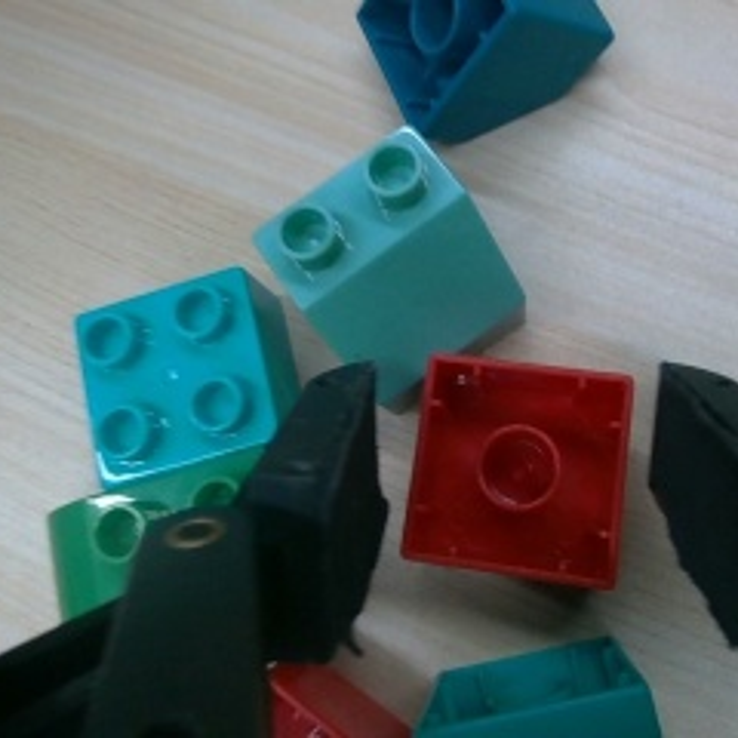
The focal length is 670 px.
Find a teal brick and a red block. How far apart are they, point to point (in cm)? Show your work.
Teal brick: at (382, 253), depth ≈ 10.2 cm
Red block: at (521, 444), depth ≈ 10.6 cm
Offset across the image ≈ 3.6 cm
Depth offset = 10.6 − 10.2 = 0.4 cm
Straight-line distance = √(offset across the image² + depth offset²) = √(3.6² + 0.4²) = 3.6 cm
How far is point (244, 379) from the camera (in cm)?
11.1
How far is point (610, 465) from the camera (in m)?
0.091
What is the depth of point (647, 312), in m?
0.127
